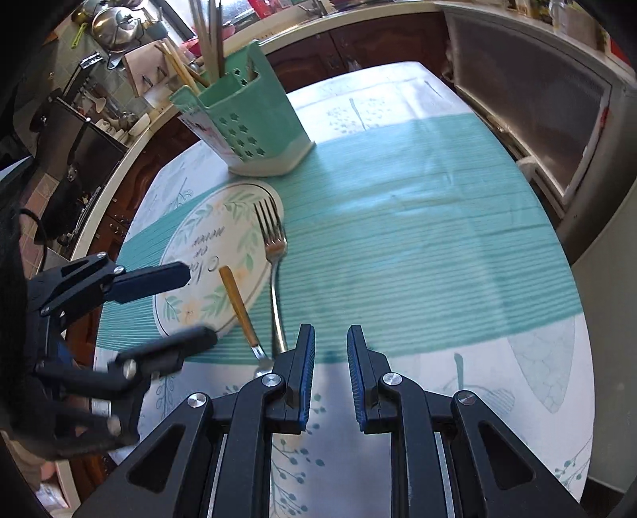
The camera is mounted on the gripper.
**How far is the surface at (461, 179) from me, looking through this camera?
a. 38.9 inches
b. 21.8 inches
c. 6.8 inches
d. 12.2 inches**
c.

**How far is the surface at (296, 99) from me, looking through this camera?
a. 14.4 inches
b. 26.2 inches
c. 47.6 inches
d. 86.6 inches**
a.

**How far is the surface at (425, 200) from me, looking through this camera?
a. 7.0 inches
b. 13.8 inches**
a.

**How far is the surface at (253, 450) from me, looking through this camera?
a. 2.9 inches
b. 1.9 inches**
b.

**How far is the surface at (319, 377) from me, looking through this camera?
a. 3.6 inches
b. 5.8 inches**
b.

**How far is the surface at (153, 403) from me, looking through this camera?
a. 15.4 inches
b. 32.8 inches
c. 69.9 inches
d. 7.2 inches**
d.

